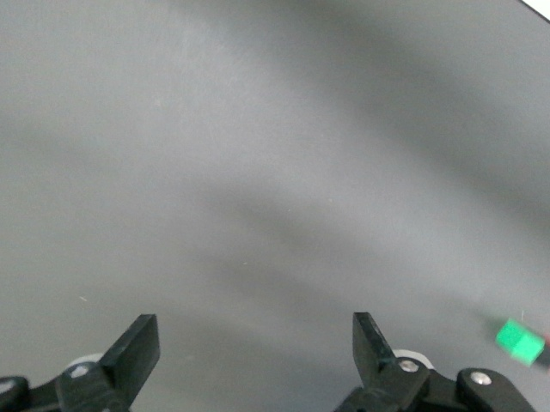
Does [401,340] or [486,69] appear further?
[401,340]

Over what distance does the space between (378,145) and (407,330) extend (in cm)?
27.0

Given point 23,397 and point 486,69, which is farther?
point 486,69

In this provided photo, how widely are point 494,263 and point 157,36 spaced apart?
51.8cm

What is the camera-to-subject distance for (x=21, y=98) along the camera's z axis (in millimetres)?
358

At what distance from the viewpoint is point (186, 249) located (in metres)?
0.418

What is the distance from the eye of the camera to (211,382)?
1.540 ft

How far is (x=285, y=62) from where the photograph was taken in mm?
373

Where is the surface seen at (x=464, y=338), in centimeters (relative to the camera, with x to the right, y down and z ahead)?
(27.8, 19.2, 49.1)

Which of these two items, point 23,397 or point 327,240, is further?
point 327,240

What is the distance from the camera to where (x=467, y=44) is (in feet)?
1.267

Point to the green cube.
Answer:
[520, 340]

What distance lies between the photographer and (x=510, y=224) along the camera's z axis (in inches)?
17.70

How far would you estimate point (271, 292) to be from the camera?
0.443m

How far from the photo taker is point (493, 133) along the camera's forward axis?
416 millimetres

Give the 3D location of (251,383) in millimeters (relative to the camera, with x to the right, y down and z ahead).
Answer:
(-38, 249, 475)

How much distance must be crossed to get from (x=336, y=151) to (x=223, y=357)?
318 mm

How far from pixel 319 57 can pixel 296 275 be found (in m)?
0.269
